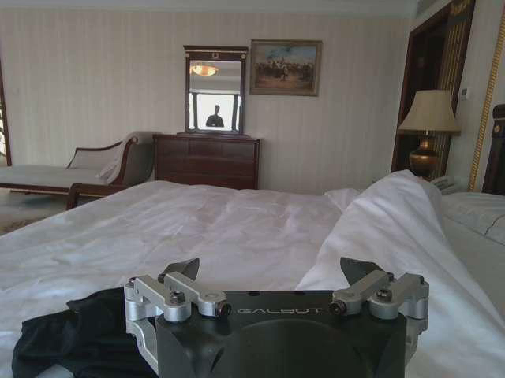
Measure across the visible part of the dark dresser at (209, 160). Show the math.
Actual size ≈ 112.9 cm
Edge pixels: (155, 158), (258, 163)
Size in pixels = √((258 − 155)² + (163 − 158)²) = 103 px
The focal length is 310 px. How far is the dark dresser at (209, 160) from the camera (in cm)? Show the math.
Distance = focal length × actual size / size in pixels = 310 × 112.9 / 103 = 339.8 cm
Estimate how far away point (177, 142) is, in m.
3.344
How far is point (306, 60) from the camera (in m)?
3.525
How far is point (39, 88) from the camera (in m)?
3.811
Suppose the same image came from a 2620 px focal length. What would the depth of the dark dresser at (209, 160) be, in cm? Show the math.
Distance = focal length × actual size / size in pixels = 2620 × 112.9 / 103 = 2871.8 cm
